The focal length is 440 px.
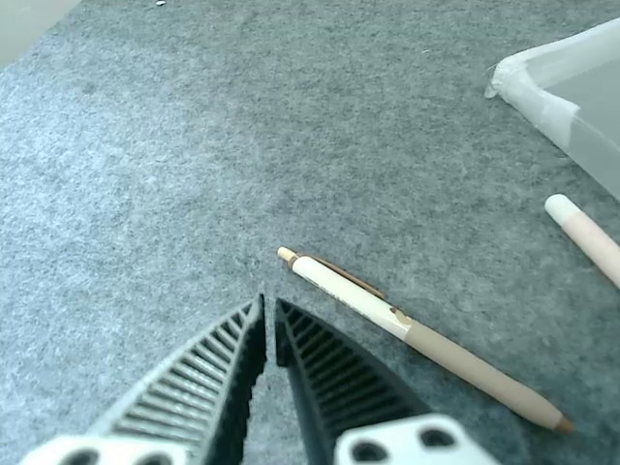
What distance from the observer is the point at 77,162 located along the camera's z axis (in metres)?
0.275

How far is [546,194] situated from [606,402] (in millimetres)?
90

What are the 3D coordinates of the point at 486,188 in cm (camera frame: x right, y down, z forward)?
(8.4, -2.3, 20.8)

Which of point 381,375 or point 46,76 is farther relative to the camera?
point 46,76

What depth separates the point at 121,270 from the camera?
22.9 cm

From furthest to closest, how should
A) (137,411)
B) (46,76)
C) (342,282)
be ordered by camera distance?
(46,76)
(342,282)
(137,411)

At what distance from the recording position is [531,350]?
0.560 feet

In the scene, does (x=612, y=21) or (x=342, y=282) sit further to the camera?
(x=612, y=21)

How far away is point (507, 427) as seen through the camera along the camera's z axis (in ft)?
0.529

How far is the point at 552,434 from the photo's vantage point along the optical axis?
15.8 cm

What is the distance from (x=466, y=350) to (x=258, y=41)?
23.9 centimetres

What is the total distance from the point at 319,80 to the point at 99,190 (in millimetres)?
148

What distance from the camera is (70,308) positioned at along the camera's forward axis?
0.223 m

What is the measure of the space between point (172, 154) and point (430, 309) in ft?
0.568

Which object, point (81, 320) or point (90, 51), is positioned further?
point (90, 51)

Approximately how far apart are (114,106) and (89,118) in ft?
0.061

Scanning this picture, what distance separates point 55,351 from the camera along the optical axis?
213 mm

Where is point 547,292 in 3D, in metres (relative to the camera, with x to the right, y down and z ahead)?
(0.098, 0.023, 0.179)

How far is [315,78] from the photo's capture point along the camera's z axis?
27.0 centimetres

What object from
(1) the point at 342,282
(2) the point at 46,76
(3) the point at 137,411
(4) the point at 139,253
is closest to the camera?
(3) the point at 137,411

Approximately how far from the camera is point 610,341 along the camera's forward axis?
16.7 centimetres

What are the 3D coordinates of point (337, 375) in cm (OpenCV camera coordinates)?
(0.6, 3.0, 9.5)

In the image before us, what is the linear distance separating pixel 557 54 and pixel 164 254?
238mm
